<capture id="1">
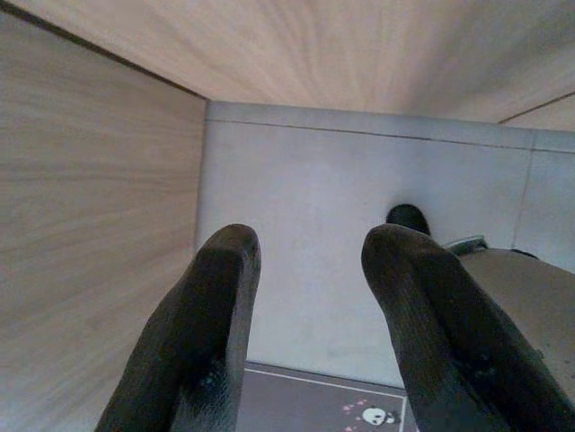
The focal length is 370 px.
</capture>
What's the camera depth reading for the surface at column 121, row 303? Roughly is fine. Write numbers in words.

Twenty-one inches

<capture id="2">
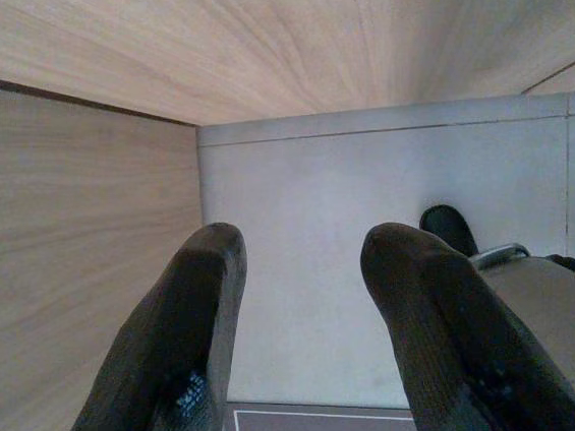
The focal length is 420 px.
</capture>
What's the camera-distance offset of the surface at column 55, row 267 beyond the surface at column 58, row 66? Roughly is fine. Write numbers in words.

Four inches

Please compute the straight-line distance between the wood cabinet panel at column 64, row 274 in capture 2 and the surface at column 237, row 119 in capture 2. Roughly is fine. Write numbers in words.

Fourteen inches

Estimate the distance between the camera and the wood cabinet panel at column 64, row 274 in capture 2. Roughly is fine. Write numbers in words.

Sixteen inches

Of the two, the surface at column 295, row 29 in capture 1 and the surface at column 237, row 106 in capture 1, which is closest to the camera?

The surface at column 295, row 29 in capture 1

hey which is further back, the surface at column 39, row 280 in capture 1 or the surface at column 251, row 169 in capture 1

The surface at column 251, row 169 in capture 1

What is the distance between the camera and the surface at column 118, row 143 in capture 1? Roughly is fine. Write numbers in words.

Eighteen inches

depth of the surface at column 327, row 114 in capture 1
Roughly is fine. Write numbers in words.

Twenty-five inches

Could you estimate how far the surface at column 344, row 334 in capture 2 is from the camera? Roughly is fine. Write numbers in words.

Twenty-eight inches

